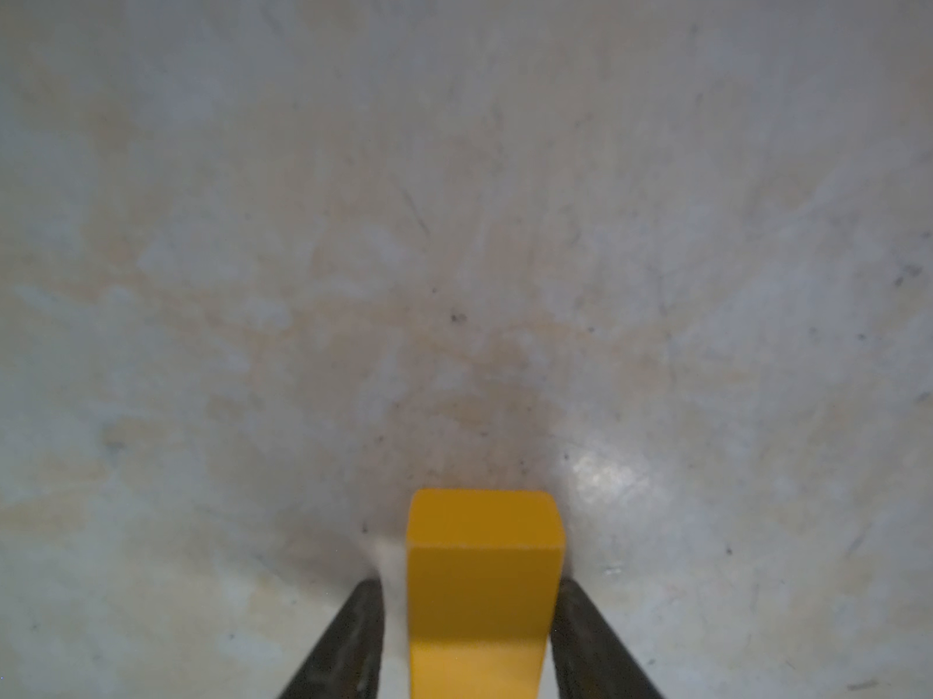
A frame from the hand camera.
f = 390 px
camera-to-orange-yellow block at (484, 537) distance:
7cm
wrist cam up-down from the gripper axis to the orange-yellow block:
3cm up
